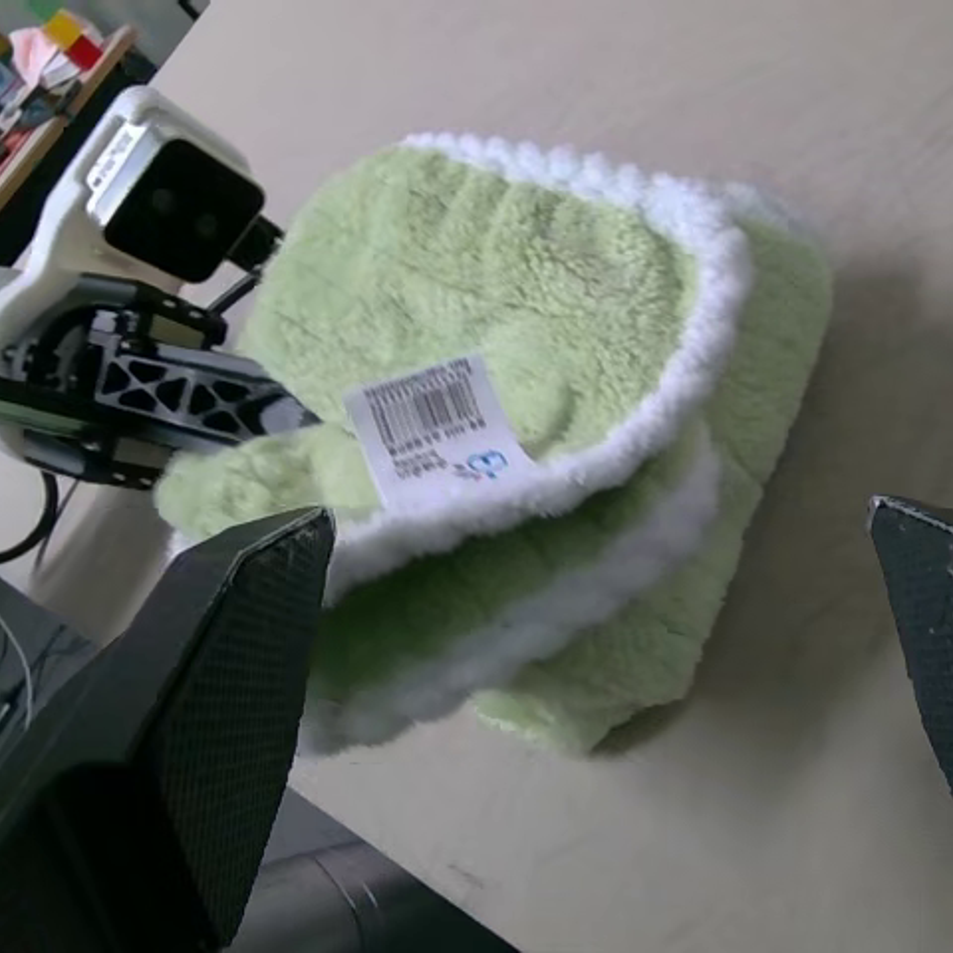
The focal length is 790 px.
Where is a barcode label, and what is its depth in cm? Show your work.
Position in the image: (427, 421)
Edge pixels: (368, 461), (505, 413)
Size in the image = √((505 − 368)² + (461 − 413)²) = 145 px
True size ≈ 2.6 cm
Depth = focal length × true size ÷ size in the image = 790 × 2.6 ÷ 145 = 14.2 cm
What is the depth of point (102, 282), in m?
0.229
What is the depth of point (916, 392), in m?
0.156
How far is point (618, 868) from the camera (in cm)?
14.6
